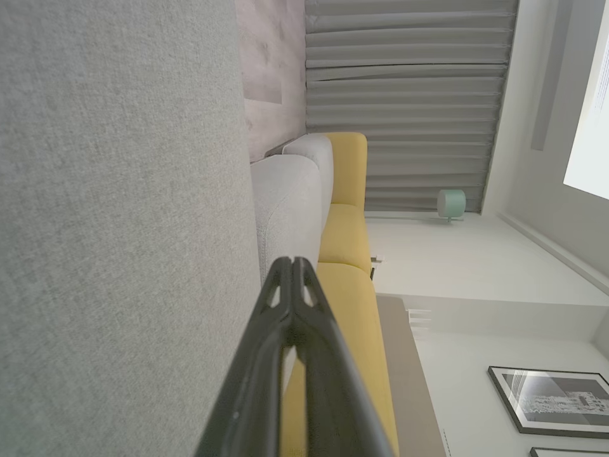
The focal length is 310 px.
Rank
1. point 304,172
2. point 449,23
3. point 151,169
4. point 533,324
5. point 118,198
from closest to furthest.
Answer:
point 118,198, point 151,169, point 304,172, point 533,324, point 449,23

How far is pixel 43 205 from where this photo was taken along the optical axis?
0.109m

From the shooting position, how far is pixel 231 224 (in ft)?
0.960

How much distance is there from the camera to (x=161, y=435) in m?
0.179

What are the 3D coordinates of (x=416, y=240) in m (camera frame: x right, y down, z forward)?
(1.019, 0.108, 2.866)

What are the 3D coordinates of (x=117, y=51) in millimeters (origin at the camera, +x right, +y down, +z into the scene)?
(-91, -87, 147)

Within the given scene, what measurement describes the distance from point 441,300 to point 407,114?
219.8 centimetres

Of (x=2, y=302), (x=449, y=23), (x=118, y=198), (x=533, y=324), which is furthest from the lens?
(x=449, y=23)

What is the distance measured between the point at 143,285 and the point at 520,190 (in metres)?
3.911

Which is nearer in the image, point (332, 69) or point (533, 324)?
point (533, 324)

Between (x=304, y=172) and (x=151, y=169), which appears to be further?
(x=304, y=172)

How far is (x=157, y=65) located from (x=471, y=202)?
3.982 meters

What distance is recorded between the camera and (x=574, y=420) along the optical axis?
4.659 feet

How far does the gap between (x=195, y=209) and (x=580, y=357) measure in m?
2.508

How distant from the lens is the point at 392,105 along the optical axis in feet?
11.053

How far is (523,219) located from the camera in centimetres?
319.8

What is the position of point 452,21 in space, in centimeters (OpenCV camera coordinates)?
(142.7, -199.4, 305.6)

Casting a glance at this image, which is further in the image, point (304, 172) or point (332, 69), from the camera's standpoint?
point (332, 69)

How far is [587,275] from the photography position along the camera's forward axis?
7.145 feet

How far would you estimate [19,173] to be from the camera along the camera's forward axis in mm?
101

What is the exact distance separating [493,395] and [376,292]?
81.7 cm

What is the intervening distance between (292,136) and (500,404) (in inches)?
90.59

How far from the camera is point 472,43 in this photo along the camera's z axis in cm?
309.4
